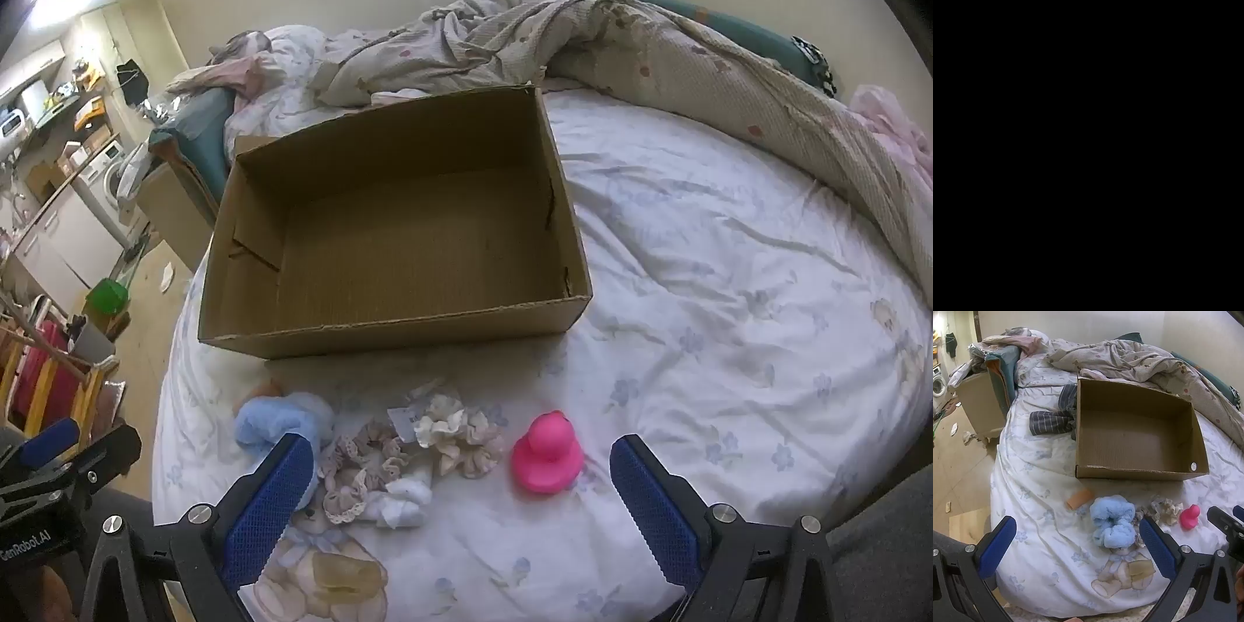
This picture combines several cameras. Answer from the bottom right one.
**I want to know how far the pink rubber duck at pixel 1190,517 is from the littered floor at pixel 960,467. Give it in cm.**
134.4 centimeters

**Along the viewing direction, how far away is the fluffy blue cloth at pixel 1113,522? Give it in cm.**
21.8 centimeters

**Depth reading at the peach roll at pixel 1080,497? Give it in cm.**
27.1 centimeters

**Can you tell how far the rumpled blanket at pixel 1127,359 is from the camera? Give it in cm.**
65.6 centimeters

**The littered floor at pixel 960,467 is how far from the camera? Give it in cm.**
82.3 centimeters

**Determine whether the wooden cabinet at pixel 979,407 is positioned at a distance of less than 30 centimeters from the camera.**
No

